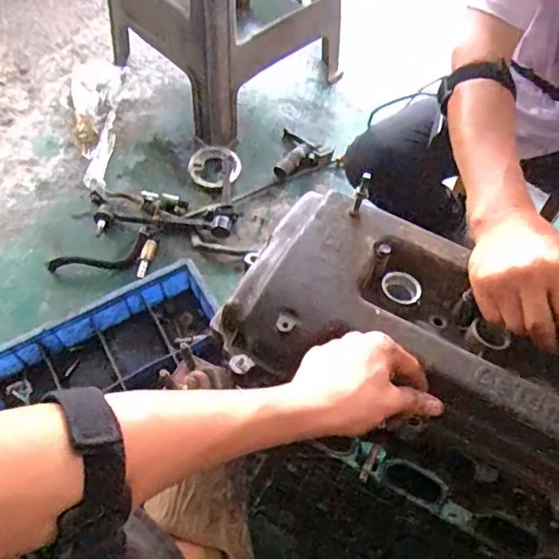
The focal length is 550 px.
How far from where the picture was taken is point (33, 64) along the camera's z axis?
1492mm

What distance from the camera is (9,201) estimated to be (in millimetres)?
1232

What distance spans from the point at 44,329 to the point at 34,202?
37.3cm

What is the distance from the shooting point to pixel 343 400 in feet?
1.20

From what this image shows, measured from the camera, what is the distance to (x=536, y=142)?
3.002 ft

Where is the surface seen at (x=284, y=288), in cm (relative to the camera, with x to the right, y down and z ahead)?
(0.4, 0.8, 48.4)

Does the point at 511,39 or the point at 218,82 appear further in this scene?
the point at 218,82

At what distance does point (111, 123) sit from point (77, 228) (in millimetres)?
335

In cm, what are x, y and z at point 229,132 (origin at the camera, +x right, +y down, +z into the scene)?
(-12.0, -35.4, 131.8)

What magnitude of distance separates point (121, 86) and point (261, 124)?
0.38 m

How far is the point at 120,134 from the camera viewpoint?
1365 millimetres

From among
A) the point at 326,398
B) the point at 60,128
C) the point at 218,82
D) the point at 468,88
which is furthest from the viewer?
the point at 60,128

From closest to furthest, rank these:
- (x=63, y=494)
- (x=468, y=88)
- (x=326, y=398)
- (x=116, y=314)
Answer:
1. (x=63, y=494)
2. (x=326, y=398)
3. (x=468, y=88)
4. (x=116, y=314)

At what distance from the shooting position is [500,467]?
1.526ft

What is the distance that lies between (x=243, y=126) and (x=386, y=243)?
3.163 ft

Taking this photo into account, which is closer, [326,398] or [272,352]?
[326,398]

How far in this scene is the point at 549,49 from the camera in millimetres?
757

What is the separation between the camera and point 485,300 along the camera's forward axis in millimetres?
467

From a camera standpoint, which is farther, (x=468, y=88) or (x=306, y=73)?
(x=306, y=73)

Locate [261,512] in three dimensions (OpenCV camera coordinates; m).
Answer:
(-0.022, 0.297, 0.700)

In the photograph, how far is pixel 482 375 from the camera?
44.5 centimetres

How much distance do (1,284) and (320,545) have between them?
801 millimetres

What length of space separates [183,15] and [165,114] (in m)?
0.28
